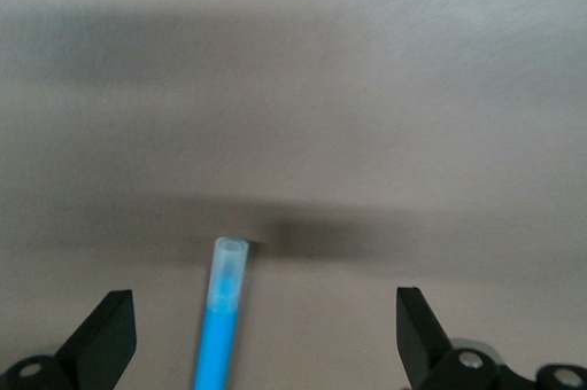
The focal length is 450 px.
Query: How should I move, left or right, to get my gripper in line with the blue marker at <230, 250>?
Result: left
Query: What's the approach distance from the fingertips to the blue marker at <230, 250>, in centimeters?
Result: 4.5
